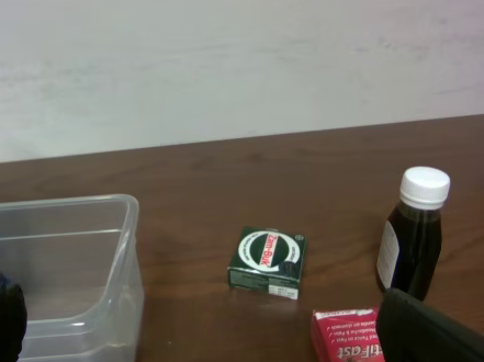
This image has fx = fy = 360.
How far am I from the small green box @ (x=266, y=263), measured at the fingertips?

Something like 230 millimetres.

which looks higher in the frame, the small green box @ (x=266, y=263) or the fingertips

In the frame, the small green box @ (x=266, y=263) appears higher than the fingertips.

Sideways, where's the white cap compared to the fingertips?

Estimate: 156 millimetres to the right.

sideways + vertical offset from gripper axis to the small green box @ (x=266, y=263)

Shift 56 millimetres to the right and 123 millimetres down.

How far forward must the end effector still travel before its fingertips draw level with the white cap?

About 154 millimetres.

